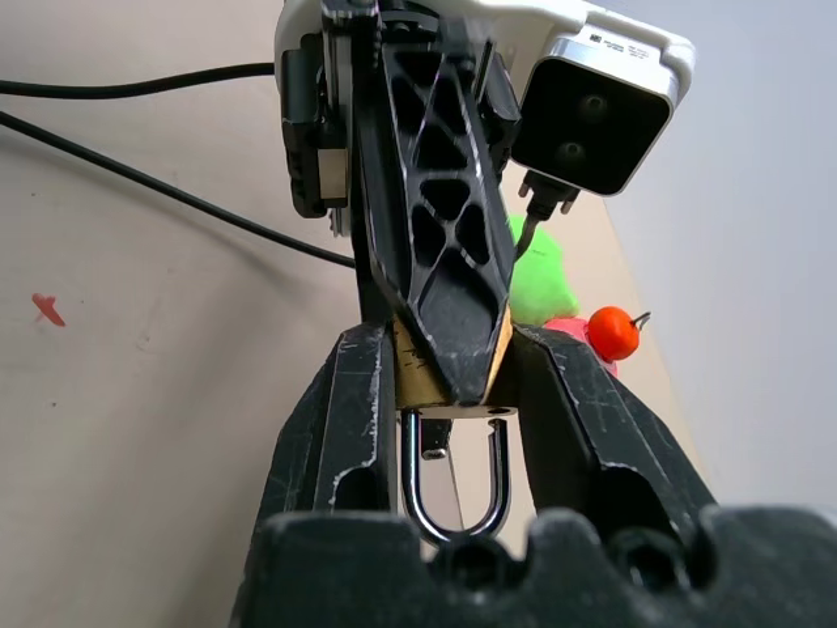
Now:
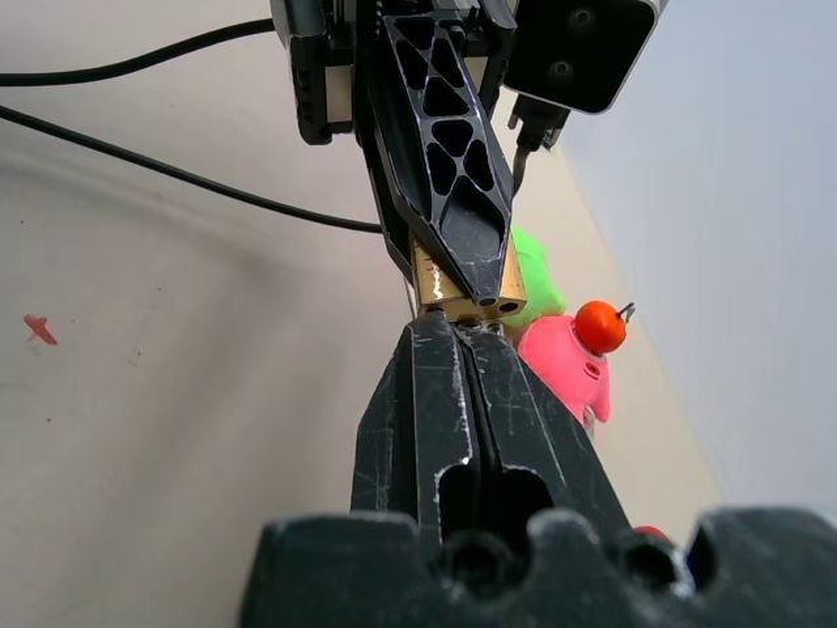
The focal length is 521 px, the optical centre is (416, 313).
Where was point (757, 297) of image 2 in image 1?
[776, 312]
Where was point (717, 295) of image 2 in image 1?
[734, 306]
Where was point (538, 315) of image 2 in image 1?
[551, 317]
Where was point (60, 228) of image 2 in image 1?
[73, 206]
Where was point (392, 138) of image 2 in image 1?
moved
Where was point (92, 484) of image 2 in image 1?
[91, 471]
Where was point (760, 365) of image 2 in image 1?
[772, 382]
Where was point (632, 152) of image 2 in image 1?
[658, 153]
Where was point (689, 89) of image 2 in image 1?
[724, 92]
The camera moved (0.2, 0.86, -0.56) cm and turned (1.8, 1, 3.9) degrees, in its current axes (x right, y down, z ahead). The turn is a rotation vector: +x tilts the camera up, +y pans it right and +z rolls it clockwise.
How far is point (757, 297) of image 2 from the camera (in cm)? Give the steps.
Match in image 1: (776, 312)
Lens distortion: small
Without the rotation = (776, 312) rotated by (-1.8, -1, -3.9) degrees = (762, 304)
Disparity in y = 304 - 297 = 7 px, too small to triangulate
Depth by eye ≈ 57.9 cm
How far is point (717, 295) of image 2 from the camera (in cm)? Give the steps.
Match in image 1: (734, 306)
Lens distortion: small
Without the rotation = (734, 306) rotated by (-1.8, -1, -3.9) degrees = (721, 301)
Disparity in y = 301 - 295 = 6 px, too small to triangulate
Depth by eye ≈ 60.5 cm
